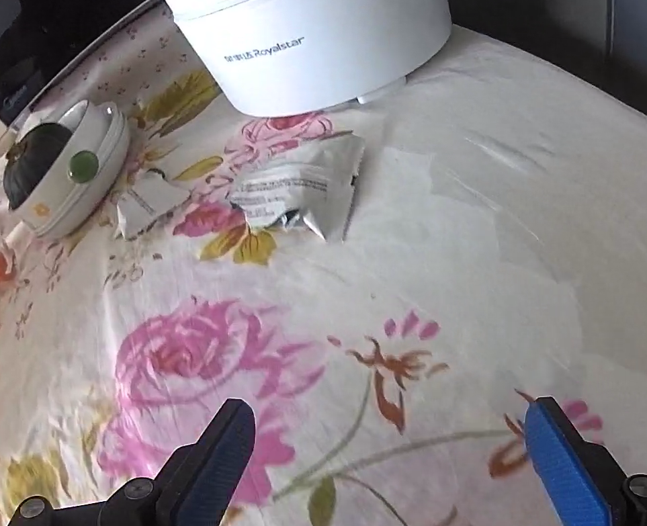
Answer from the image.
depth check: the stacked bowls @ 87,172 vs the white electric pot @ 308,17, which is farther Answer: the stacked bowls
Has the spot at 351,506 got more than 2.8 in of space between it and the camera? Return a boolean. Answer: true
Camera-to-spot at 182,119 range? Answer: 16.3 in
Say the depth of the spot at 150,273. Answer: 11.6 in
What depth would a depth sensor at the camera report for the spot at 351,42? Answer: 10.0 in
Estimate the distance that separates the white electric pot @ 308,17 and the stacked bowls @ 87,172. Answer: 9.0 in
